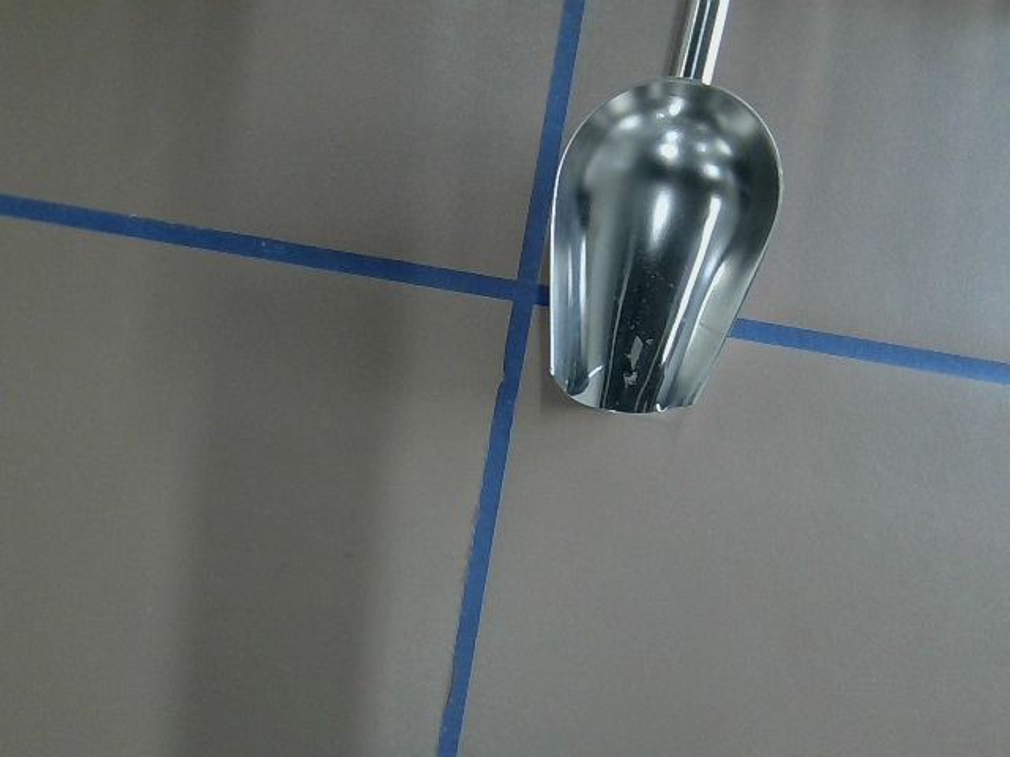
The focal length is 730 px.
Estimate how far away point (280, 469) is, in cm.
34.7
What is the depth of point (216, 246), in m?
0.345
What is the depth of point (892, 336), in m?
0.355
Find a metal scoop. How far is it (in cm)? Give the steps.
Location: (663, 251)
Edges: (556, 185), (771, 224)
Size in pixels = √((771 - 556)² + (224 - 185)²) = 219 px
Actual size ≈ 9.4 cm
Depth = focal length · actual size / size in pixels = 730 · 9.4 / 219 = 31.3 cm
